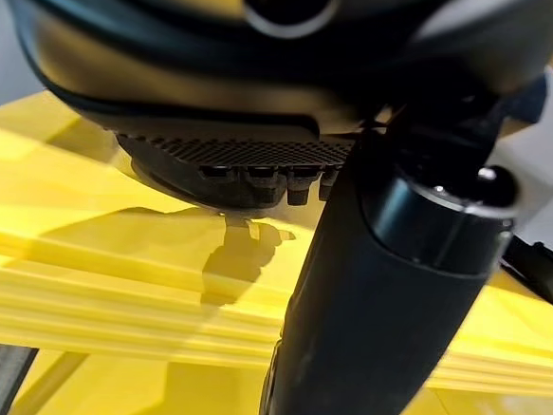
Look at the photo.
Looking at this photo, what's the depth of the spot at 156,23?
47 mm.
Determine the distance from the spot at 504,119 to the spot at 117,163.
194 mm.
what is distance of the spot at 415,337 to the camera
65 mm.
dist the spot at 156,23 to the spot at 429,52?
45 mm.
dist the spot at 415,337 to the spot at 358,405?
29 mm.
Quick one: depth of the spot at 358,405?
76 mm.
